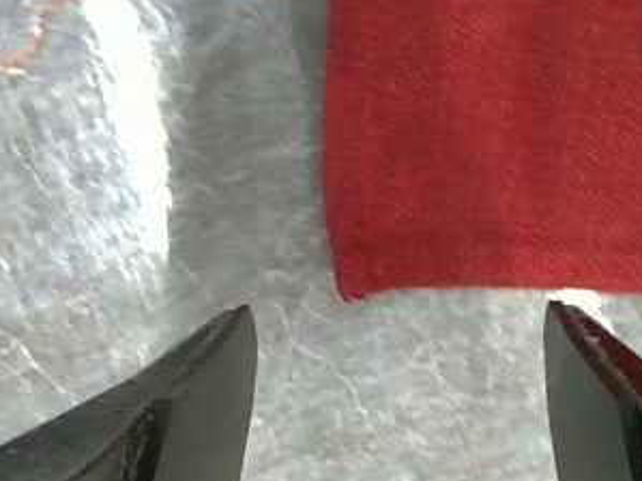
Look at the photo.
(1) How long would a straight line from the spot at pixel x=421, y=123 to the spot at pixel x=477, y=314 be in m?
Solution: 0.043
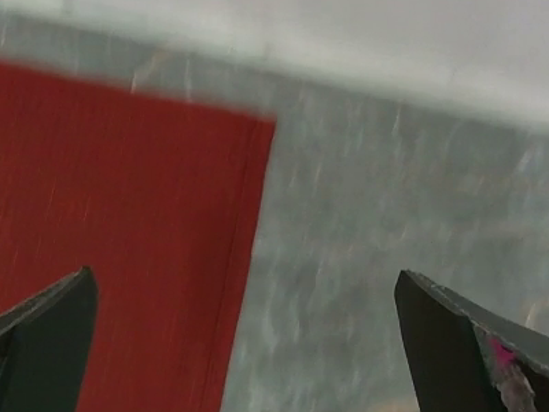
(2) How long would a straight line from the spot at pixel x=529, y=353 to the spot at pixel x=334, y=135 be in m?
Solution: 0.206
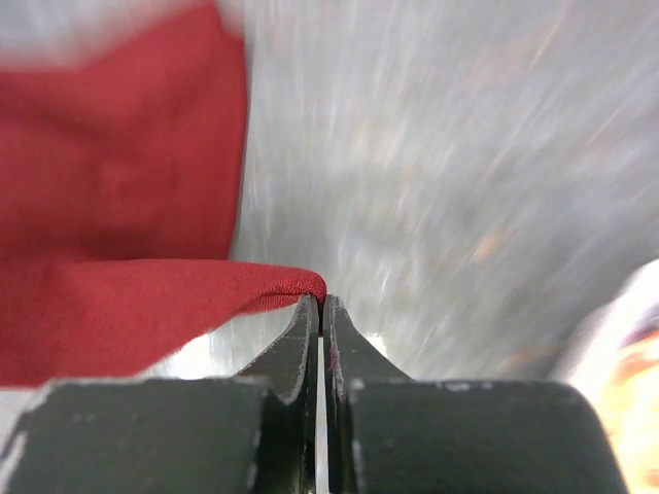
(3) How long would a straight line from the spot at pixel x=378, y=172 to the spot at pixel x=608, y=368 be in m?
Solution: 0.228
